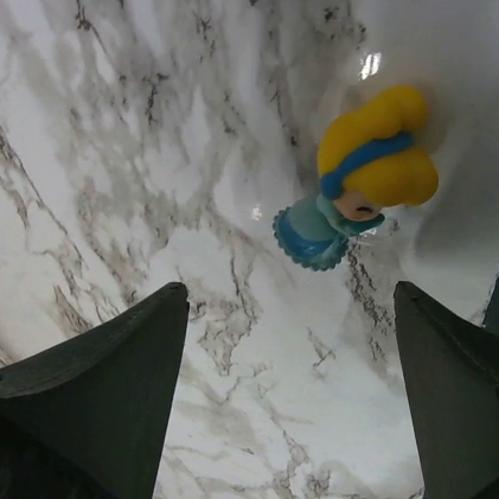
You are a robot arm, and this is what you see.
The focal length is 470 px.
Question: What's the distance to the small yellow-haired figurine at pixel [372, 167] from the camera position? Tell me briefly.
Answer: 4.5 inches, roughly.

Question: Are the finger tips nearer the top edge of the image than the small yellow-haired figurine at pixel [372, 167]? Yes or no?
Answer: No.

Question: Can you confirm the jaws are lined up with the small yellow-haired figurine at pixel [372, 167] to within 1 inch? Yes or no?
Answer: No.

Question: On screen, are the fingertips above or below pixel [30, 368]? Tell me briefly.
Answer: The fingertips appear above pixel [30, 368] in the photo.

